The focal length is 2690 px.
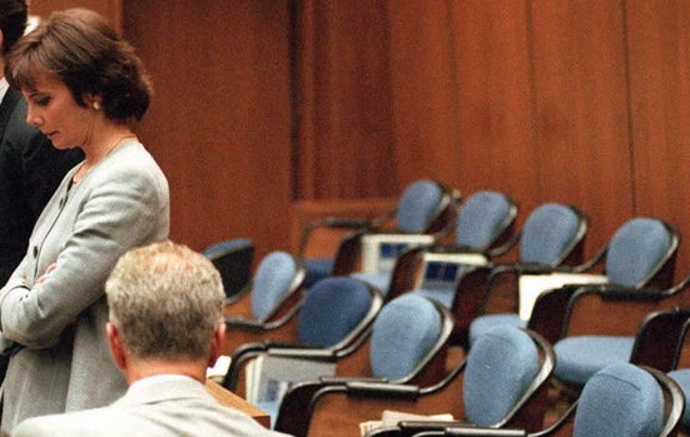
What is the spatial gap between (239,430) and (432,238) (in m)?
10.6

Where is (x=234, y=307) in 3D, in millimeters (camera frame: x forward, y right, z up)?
(12905, -529, -427)

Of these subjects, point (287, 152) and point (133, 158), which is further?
point (287, 152)

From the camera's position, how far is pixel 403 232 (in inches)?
584

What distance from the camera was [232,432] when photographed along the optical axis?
3.69 metres

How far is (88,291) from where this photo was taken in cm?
473

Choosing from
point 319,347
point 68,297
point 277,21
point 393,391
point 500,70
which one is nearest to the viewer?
point 68,297

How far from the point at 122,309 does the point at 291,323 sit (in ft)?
25.1

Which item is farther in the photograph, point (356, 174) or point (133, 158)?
point (356, 174)

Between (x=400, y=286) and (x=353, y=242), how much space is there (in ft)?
5.10

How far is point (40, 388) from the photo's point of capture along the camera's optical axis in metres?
4.93

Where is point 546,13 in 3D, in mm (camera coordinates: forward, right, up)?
(13986, 1048, 1067)

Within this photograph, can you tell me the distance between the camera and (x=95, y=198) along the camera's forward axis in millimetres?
4809

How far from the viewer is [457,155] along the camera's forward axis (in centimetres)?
1596

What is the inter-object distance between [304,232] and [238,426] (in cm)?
1217

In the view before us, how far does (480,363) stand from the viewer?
25.3 feet

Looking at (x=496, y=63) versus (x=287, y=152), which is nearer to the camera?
(x=496, y=63)

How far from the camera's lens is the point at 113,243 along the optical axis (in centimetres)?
475

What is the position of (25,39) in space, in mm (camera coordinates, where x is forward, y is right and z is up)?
(5039, -599, 336)

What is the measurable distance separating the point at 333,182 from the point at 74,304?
41.6 ft

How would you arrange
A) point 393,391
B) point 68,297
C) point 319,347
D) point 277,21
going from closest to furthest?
point 68,297, point 393,391, point 319,347, point 277,21

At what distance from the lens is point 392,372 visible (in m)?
8.62

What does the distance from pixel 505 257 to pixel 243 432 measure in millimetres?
10181
